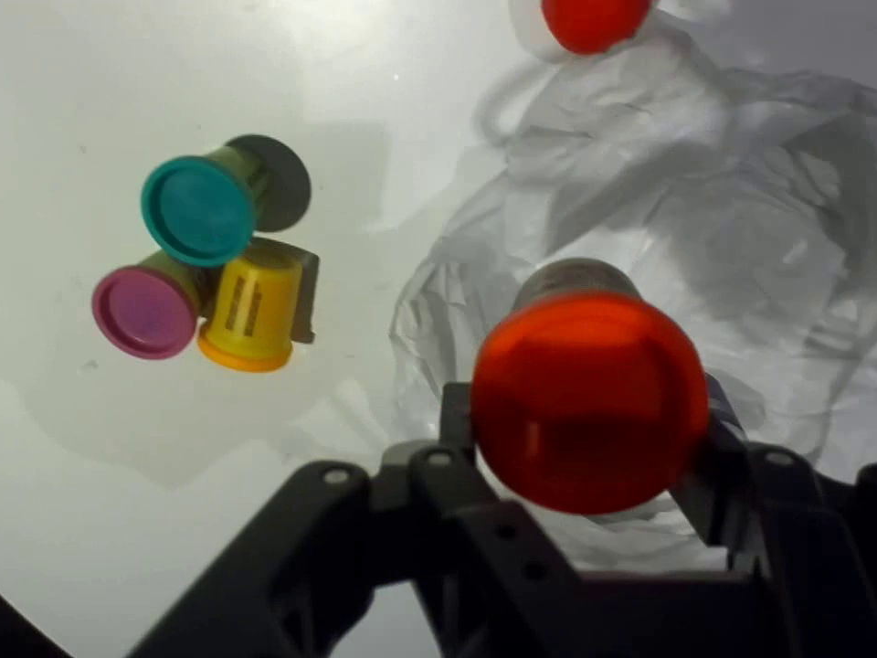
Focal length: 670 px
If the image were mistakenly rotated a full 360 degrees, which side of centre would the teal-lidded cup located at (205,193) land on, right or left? Left
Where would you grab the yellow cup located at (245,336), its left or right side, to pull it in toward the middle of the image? Right
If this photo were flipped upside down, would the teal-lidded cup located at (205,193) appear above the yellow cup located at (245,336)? No
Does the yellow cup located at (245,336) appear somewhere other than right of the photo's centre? Yes
